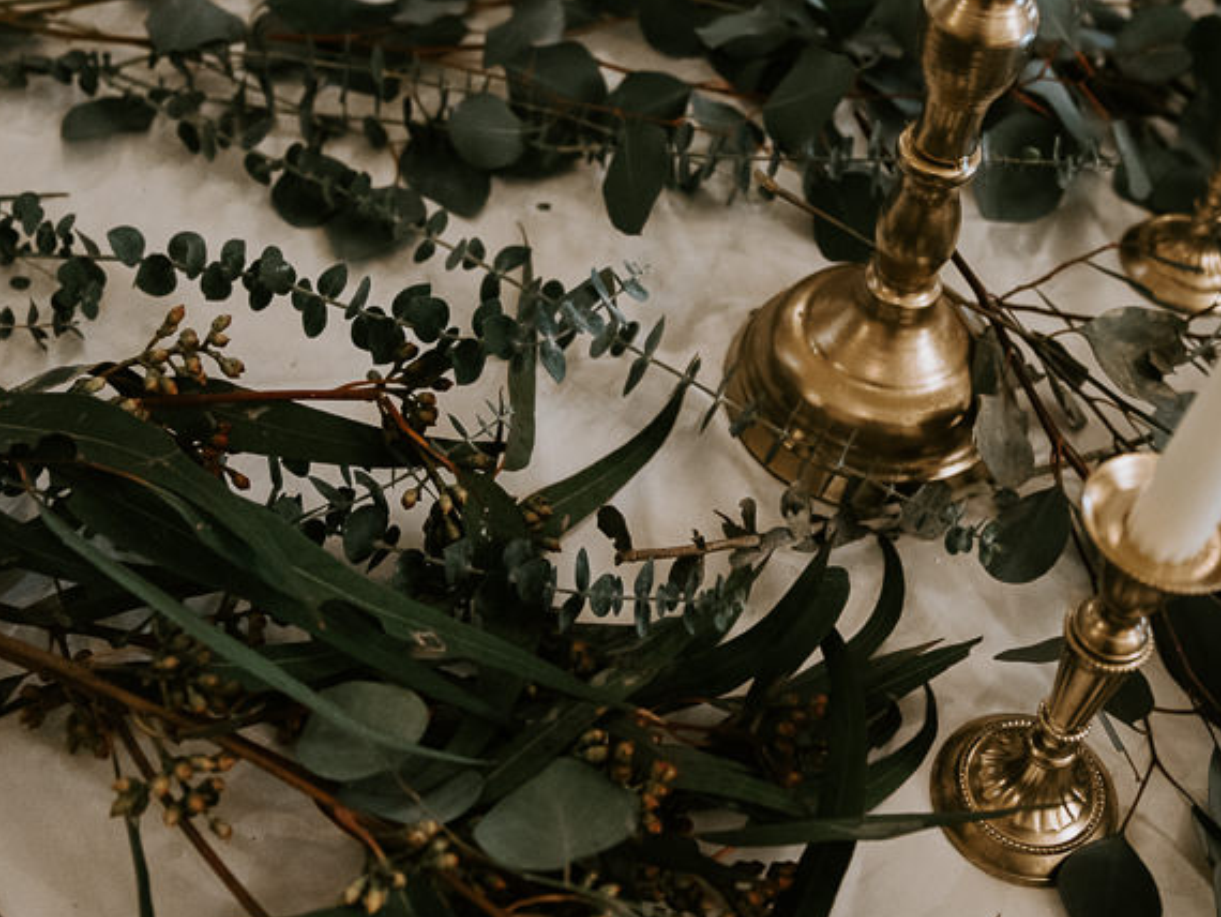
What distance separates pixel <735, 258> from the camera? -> about 68.9 cm
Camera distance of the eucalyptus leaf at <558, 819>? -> about 46.8 cm
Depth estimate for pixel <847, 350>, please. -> about 61.3 cm
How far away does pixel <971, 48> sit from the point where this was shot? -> about 53.6 cm
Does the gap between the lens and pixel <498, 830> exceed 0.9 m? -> no
